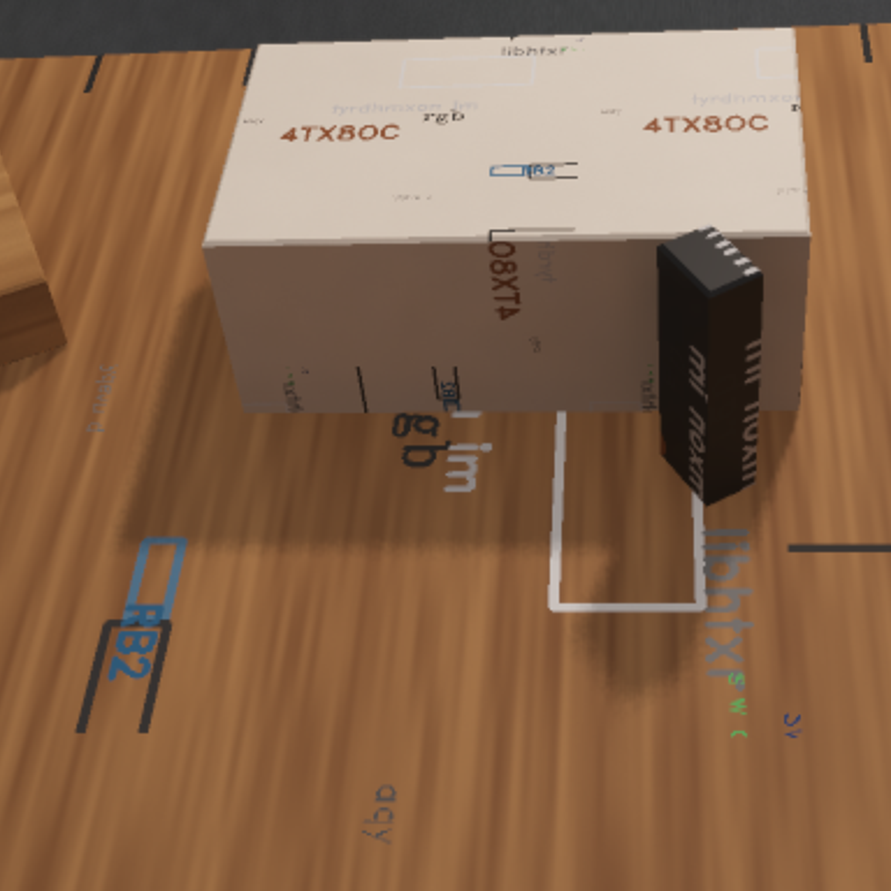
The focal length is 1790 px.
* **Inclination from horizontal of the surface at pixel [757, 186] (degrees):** 0
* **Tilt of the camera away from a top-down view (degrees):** 44
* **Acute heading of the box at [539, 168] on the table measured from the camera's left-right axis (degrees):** 5
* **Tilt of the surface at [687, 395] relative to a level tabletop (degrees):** 90
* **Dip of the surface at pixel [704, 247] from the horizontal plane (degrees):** 0
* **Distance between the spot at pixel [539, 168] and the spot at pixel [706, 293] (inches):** 2.2
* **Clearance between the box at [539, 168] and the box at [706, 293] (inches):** 0.2
